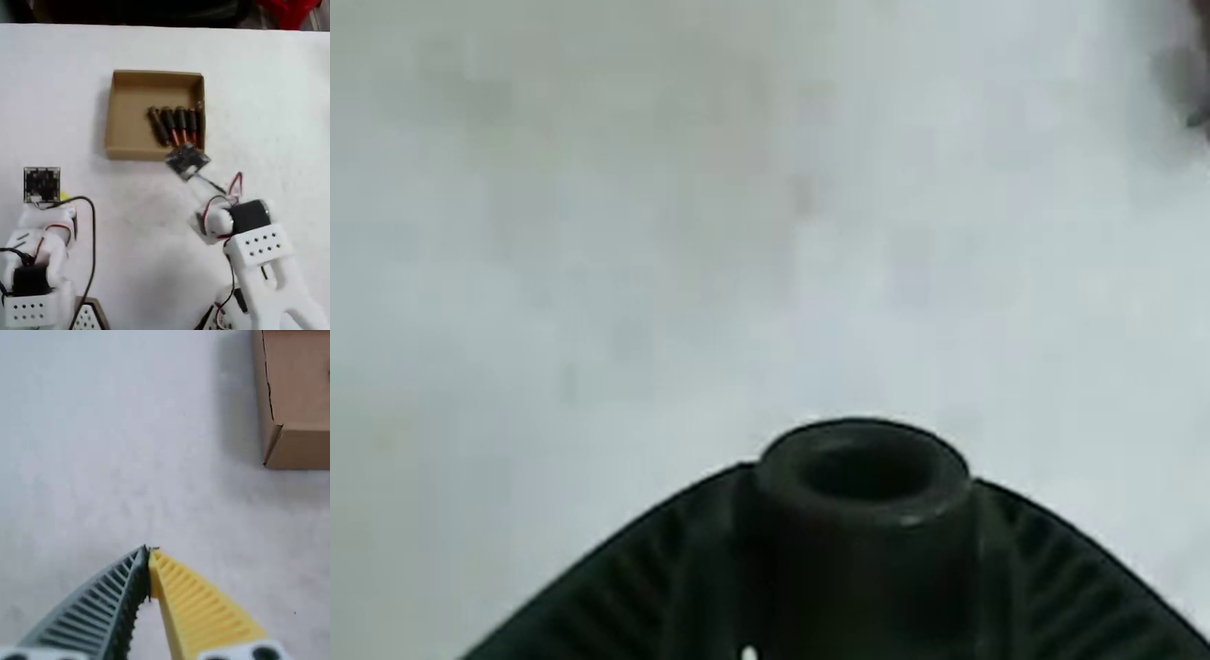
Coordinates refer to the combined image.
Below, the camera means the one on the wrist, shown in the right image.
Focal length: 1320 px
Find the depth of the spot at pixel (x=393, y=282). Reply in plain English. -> Looking through the camera, the spot at pixel (x=393, y=282) is about 17.9 centimetres away.
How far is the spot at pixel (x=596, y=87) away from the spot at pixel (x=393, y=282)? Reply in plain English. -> A straight line from the spot at pixel (x=596, y=87) to the spot at pixel (x=393, y=282) would be 3.6 centimetres long.
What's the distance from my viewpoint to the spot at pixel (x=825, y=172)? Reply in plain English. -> Relative to the camera, the spot at pixel (x=825, y=172) sits at a depth of 17.8 centimetres.
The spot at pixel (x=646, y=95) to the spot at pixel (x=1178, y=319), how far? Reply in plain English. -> The vector from the spot at pixel (x=646, y=95) to the spot at pixel (x=1178, y=319) has a length of 7.9 centimetres.
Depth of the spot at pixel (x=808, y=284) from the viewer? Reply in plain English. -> From the viewpoint of this photo, the spot at pixel (x=808, y=284) is 18.0 centimetres away.
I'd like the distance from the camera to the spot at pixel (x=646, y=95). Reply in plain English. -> The camera's distance to the spot at pixel (x=646, y=95) comes out to 17.6 centimetres.
